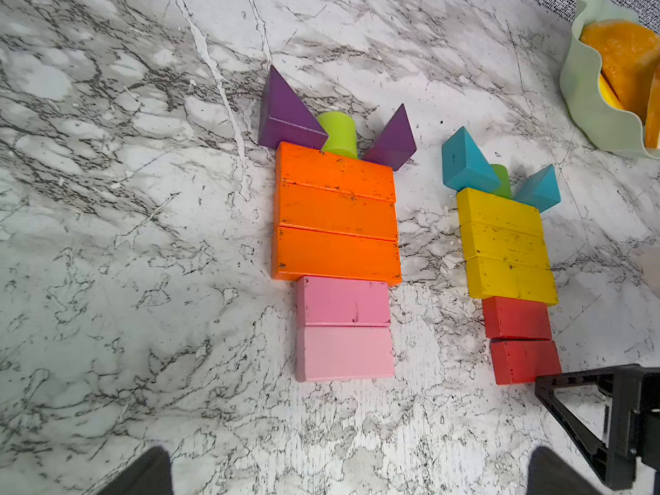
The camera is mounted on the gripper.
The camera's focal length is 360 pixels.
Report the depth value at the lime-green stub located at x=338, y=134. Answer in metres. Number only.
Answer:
0.263
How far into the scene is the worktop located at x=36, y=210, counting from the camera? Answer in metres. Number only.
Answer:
0.189
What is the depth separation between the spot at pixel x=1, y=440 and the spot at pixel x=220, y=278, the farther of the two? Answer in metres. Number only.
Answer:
0.058
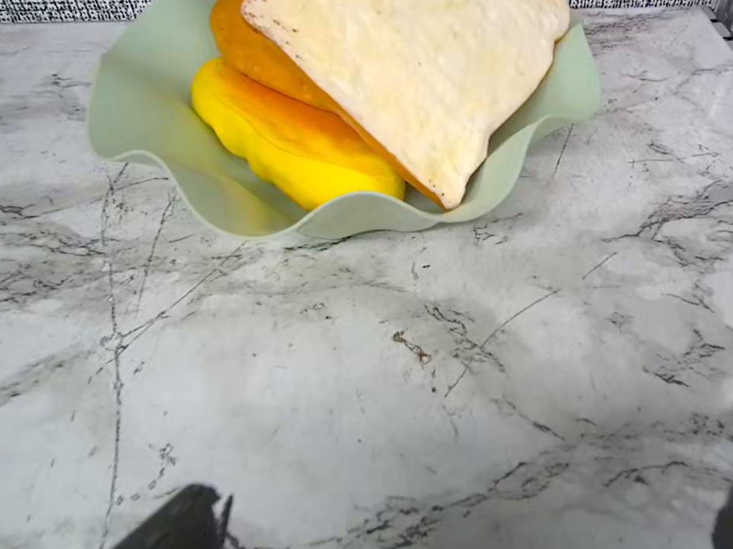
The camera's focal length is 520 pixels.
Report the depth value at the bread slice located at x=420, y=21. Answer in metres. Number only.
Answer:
0.199
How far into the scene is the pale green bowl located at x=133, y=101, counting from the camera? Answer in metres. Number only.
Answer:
0.239
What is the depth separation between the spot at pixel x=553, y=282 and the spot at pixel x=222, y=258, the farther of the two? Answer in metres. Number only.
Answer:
0.041
